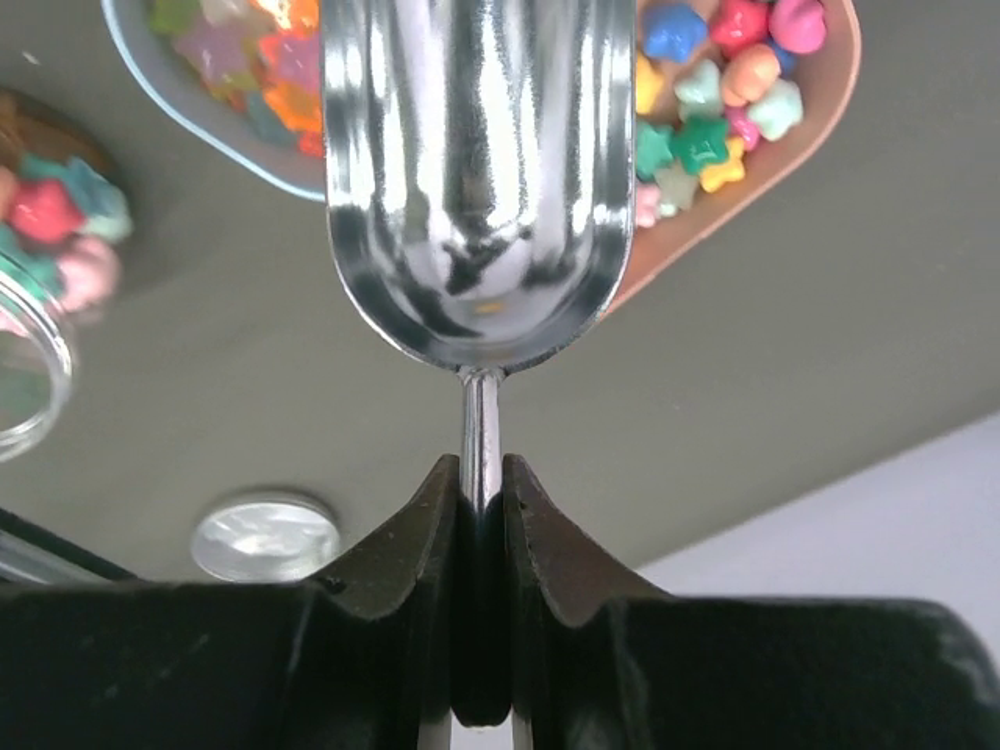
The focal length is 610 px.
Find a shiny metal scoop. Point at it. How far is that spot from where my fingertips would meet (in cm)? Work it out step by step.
Where the fingertips would meet: pixel (484, 463), depth ≈ 14.9 cm
Shiny metal scoop: pixel (477, 116), depth ≈ 9.8 cm
Forward = object depth - fingertip depth = 9.8 - 14.9 = -5.1 cm
Right of the fingertips ≈ 0.0 cm
Down from the fingertips ≈ -6.2 cm
Straight-line distance = sqrt(forward^2 + right^2 + down^2) = sqrt((-5.1)^2 + 0.0^2 + (-6.2)^2) = 8.0 cm
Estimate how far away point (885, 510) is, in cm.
53.8
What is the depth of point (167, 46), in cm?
18.7
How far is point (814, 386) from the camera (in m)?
0.42
